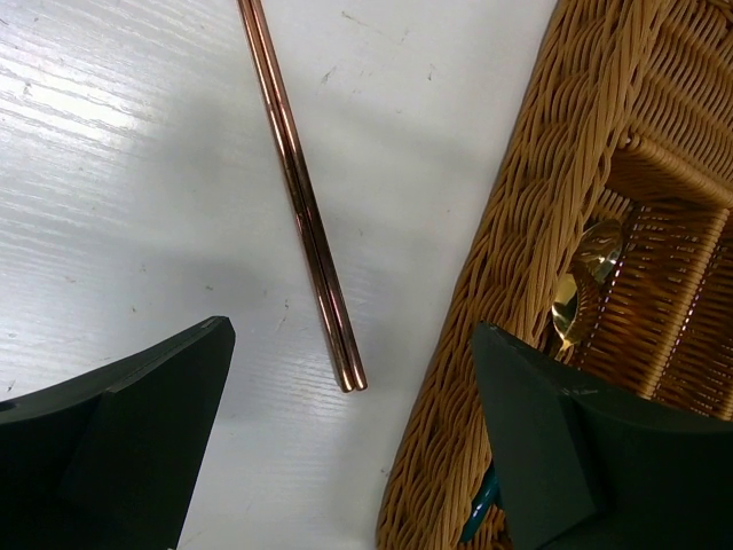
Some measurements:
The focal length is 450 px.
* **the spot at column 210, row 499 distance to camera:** 22.0 cm
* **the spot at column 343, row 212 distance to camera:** 21.0 cm
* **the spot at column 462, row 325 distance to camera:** 23.5 cm
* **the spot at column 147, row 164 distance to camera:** 17.4 cm
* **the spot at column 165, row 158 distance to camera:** 17.6 cm
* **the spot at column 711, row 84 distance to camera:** 26.9 cm
